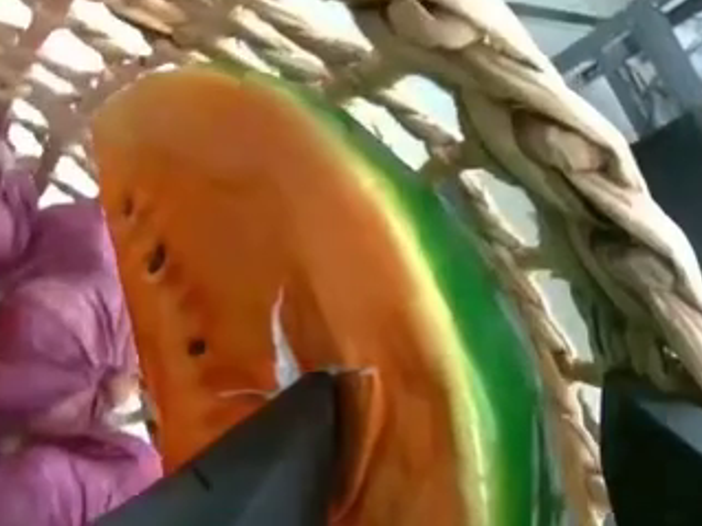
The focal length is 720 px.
[request] Find the orange-red flesh. Give the pixel, then the depth in cm.
[reply] (412, 425), 9.6 centimetres
[request] Is a watermelon slice in the frame? Yes or no?
[reply] yes
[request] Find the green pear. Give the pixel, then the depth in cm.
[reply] I can't spot any green pear.
[request] Please report the distance between the lens and the spot at (7, 150).
[reply] approx. 23.2 centimetres
